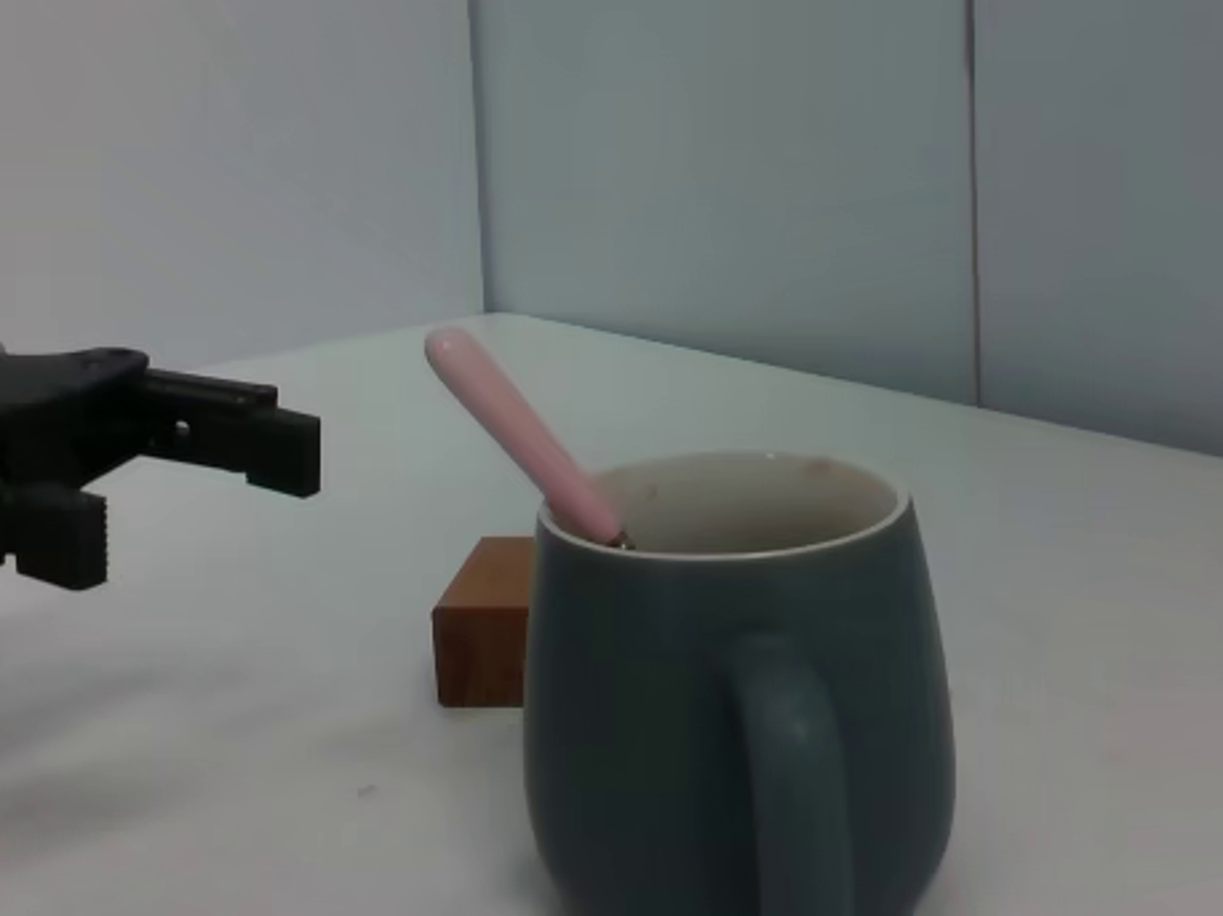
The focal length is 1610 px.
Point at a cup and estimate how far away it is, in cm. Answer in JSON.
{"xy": [735, 706], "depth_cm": 29.7}
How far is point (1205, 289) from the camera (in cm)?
66.3
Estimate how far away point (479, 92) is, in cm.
103.5
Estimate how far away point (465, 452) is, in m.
0.73
